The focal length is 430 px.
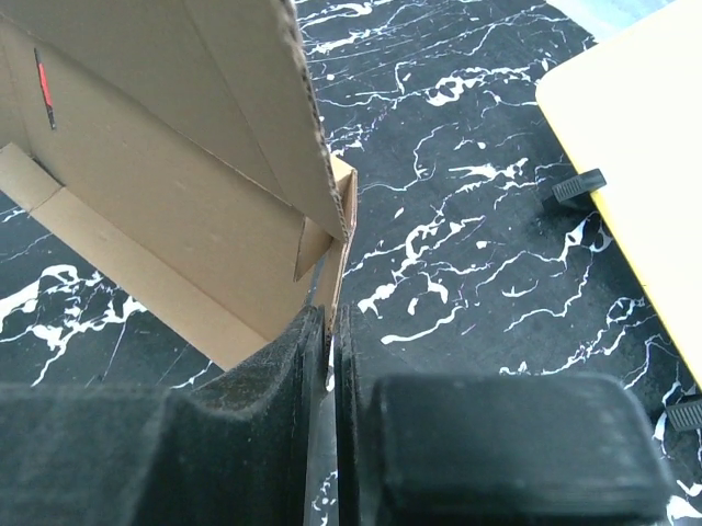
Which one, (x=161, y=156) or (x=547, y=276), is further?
(x=547, y=276)

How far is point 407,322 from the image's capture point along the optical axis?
261 millimetres

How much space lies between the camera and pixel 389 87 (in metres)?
0.356

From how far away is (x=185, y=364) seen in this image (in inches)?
9.43

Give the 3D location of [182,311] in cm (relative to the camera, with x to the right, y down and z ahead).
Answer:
(-9.5, 2.5, 24.2)

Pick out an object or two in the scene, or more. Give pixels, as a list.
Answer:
- side wall (342, 219)

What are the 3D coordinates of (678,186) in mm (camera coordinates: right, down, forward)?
(200, -49, 261)

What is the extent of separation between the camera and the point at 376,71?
0.364 m

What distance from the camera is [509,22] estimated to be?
411mm

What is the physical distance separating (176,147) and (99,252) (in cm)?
13.3

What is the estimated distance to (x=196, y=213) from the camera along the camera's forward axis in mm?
184

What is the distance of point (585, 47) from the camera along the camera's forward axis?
402 millimetres

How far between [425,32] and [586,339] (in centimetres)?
30.2

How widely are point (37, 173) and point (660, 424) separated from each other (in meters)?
0.400

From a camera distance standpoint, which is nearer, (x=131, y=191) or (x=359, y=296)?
(x=131, y=191)

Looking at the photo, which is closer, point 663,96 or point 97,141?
point 97,141

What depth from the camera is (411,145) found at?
1.076 feet

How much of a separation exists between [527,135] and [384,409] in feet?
1.174
